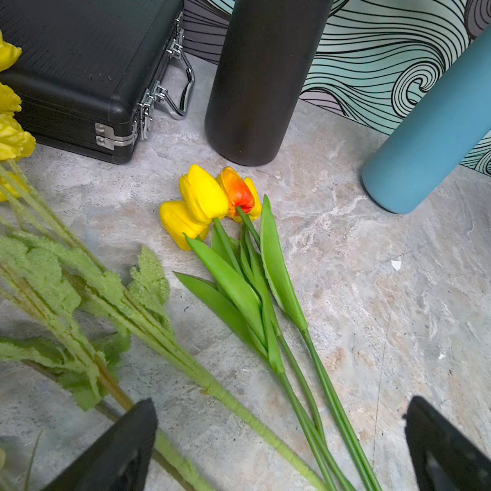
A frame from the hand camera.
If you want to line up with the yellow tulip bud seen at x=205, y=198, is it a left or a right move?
Left.
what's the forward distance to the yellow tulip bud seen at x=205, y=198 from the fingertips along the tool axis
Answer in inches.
6.2 in.
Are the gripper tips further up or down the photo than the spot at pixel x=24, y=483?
Up.
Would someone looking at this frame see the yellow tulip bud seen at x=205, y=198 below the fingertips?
No.
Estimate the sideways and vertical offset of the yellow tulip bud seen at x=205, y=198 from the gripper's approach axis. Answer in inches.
2.4 in left, then 0.9 in up.
